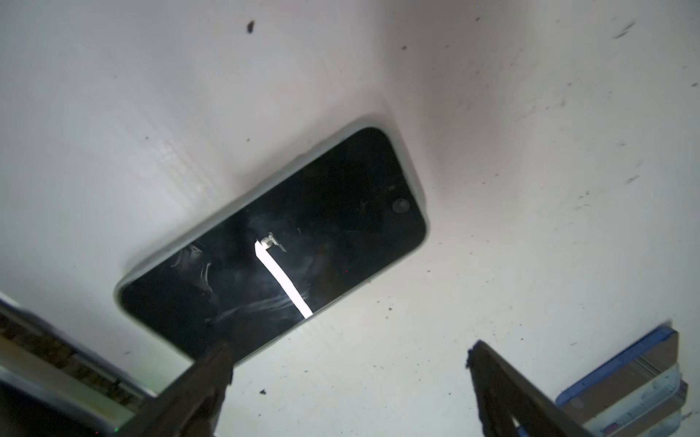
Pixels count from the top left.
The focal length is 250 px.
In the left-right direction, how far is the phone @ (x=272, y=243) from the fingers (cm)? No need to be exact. Left by 4 centimetres
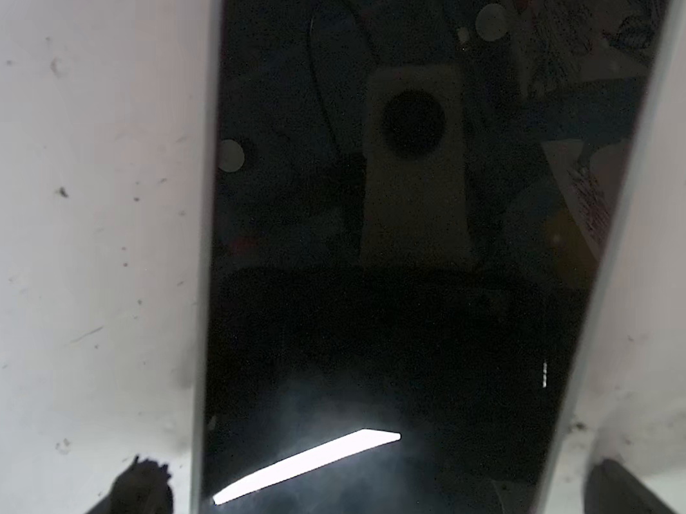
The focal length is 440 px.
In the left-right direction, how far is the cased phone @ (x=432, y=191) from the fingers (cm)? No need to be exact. Right by 1 centimetre
